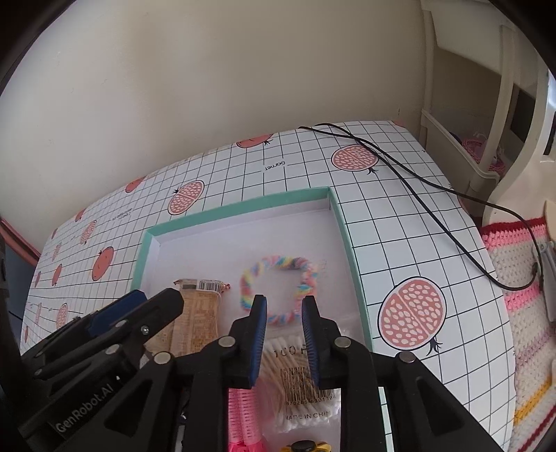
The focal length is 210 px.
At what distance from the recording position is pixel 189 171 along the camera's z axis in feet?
1.108

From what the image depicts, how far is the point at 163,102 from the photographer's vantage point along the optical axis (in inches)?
11.99

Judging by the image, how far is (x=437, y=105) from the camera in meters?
0.273

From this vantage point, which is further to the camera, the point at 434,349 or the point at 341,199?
the point at 341,199

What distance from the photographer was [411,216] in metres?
0.198

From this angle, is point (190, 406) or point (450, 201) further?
point (450, 201)

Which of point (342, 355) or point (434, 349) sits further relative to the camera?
point (434, 349)

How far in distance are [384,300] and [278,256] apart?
10.6 cm

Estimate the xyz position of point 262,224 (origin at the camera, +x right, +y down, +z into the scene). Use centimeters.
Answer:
(-2.1, -2.2, 22.7)

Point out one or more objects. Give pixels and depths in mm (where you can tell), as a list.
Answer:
- pink hair roller [243,413]: 114 mm
- pastel twisted hair tie [278,288]
- black cable [417,187]
- crocheted mat [521,313]
- brown snack packet [198,316]: 147 mm

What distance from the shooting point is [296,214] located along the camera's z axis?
0.224 m

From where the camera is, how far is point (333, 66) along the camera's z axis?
10.62 inches

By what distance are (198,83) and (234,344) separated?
41.6 cm

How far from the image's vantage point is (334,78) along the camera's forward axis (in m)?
0.290

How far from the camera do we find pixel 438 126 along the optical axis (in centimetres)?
26.4

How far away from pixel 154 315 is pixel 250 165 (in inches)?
10.17

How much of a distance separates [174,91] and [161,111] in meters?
0.053

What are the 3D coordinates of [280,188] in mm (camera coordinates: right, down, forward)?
(-2, -69, 258)
